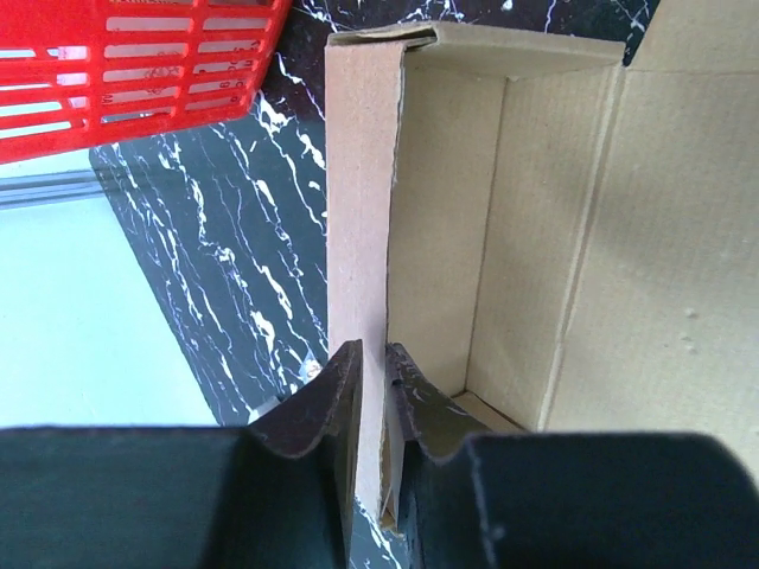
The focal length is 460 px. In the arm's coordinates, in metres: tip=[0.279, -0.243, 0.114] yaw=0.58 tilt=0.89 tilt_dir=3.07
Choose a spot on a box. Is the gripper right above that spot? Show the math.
Box: pixel (543, 206)
Where the gripper would land: (381, 345)
Error right in the image ~ 0.004 m
Error up in the image ~ 0.033 m
Image right, in the arm's axes = (cos(yaw), sin(yaw)) = (cos(0.58), sin(0.58)) = (0.836, 0.548)
Image up, in the arm's axes = (-sin(yaw), cos(yaw)) = (-0.548, 0.836)
Move = error right * image right + error up * image up = 0.004 * (0.836, 0.548) + 0.033 * (-0.548, 0.836) = (-0.015, 0.030) m
Target = tip + move = (0.279, -0.243) + (-0.015, 0.030) = (0.264, -0.213) m
Length of the move = sqrt((-0.015)**2 + 0.030**2) = 0.034 m
Lined up (within 0.02 m)? 0.034 >= 0.02, so no
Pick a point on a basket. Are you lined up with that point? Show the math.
Basket: pixel (103, 71)
Where the gripper would land: (381, 345)
Error right in the image ~ -0.187 m
Error up in the image ~ 0.088 m
Image right, in the arm's axes = (cos(yaw), sin(yaw)) = (cos(0.58), sin(0.58)) = (0.836, 0.548)
Image up, in the arm's axes = (-sin(yaw), cos(yaw)) = (-0.548, 0.836)
Move = error right * image right + error up * image up = -0.187 * (0.836, 0.548) + 0.088 * (-0.548, 0.836) = (-0.205, -0.029) m
Target = tip + move = (0.279, -0.243) + (-0.205, -0.029) = (0.074, -0.272) m
Length of the move = sqrt((-0.205)**2 + (-0.029)**2) = 0.207 m
Lined up (within 0.02 m)? 0.207 >= 0.02, so no
